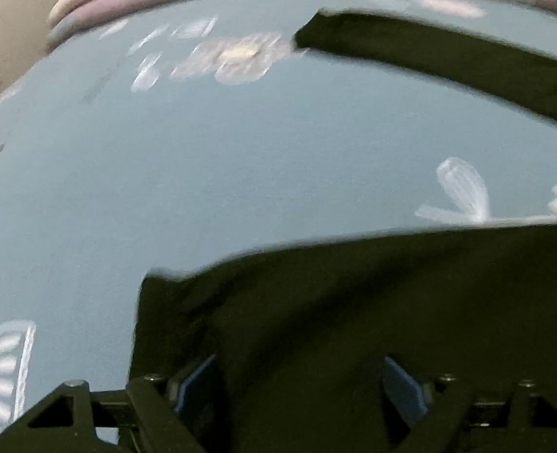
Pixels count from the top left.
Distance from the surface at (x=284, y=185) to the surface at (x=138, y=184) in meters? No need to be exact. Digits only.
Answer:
0.12
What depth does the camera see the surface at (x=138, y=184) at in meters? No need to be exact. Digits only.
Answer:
0.29
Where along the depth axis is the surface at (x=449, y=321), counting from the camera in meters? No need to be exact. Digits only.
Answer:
0.16
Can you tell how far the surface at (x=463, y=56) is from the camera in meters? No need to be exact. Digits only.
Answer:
0.38
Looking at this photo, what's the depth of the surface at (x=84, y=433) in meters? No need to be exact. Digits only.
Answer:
0.06
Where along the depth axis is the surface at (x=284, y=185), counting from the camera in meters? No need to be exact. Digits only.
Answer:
0.26
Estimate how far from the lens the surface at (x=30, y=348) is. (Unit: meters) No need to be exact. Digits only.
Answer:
0.20
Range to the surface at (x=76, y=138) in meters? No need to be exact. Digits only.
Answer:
0.37
